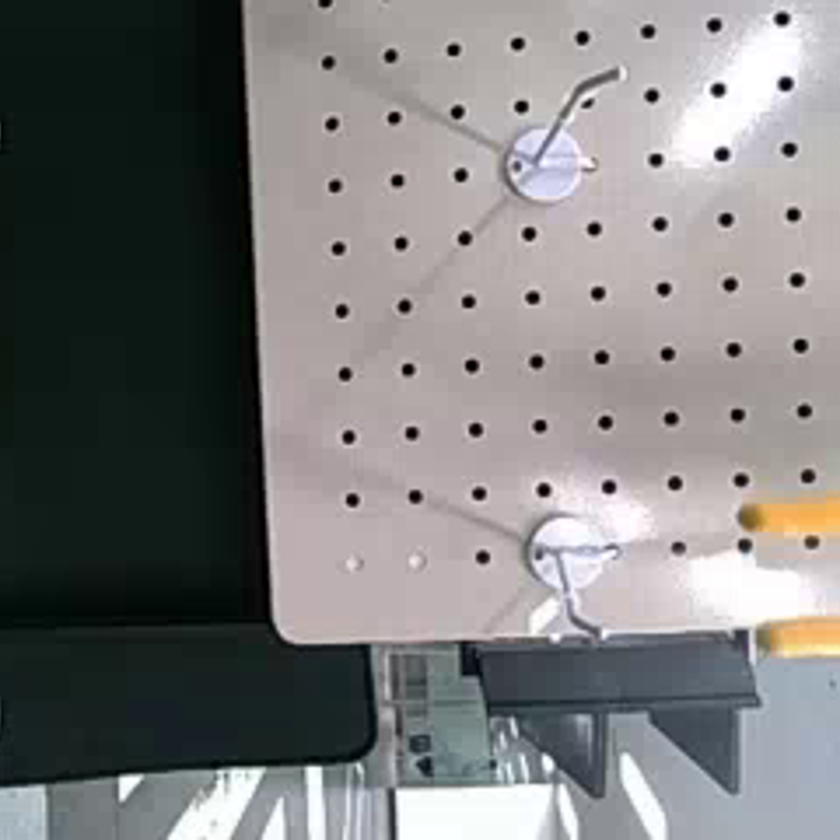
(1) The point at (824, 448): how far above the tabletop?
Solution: Its height is 4.0 centimeters.
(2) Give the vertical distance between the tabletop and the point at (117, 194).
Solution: It's 0.0 centimeters up.
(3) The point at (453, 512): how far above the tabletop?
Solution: Its height is 3.3 centimeters.
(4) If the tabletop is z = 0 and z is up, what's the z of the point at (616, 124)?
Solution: Its height is 3.2 centimeters.
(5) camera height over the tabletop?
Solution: The camera is at 37.5 centimeters.
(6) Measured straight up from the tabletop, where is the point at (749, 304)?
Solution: Its height is 3.7 centimeters.
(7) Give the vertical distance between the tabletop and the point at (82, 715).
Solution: Its height is 0.0 centimeters.
